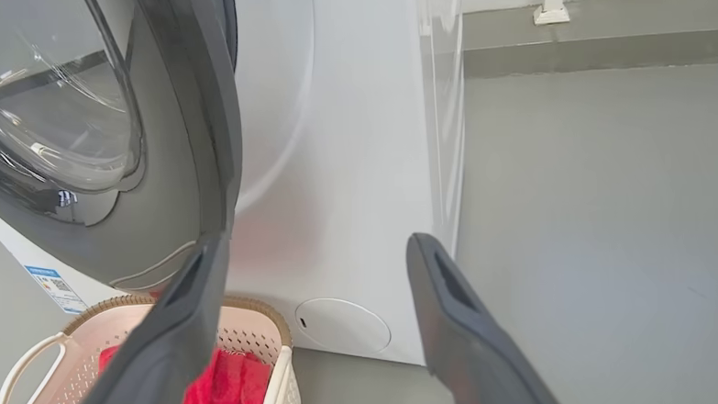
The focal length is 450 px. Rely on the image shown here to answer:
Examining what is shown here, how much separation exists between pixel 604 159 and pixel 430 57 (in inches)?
23.55

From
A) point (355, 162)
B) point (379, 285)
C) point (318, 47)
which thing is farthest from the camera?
point (379, 285)

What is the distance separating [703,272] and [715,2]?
741 millimetres

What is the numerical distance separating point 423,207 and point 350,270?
106mm

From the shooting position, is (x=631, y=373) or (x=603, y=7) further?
(x=603, y=7)

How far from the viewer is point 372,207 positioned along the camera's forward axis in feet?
1.186

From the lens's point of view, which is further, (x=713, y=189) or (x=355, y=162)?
(x=713, y=189)

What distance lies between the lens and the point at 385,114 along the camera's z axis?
30.5 centimetres

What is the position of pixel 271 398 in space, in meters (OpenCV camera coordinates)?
(-0.071, 0.159, 0.365)

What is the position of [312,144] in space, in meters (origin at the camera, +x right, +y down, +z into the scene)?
(-0.035, -0.043, 0.333)

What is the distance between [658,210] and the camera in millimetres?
666

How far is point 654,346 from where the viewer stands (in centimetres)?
51.2

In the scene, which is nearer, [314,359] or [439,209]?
[439,209]

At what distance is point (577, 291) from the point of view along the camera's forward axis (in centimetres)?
58.1

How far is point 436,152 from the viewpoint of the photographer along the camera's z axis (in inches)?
13.33

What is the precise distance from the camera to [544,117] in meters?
0.894

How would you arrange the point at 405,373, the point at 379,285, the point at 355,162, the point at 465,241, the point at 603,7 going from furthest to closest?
1. the point at 603,7
2. the point at 465,241
3. the point at 405,373
4. the point at 379,285
5. the point at 355,162

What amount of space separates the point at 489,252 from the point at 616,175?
10.26 inches

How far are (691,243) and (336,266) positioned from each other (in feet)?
1.580

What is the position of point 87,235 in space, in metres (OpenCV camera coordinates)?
(-0.246, 0.032, 0.378)

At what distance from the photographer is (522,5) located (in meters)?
1.046

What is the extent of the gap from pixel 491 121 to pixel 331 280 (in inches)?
23.91

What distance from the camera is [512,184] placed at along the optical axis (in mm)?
755
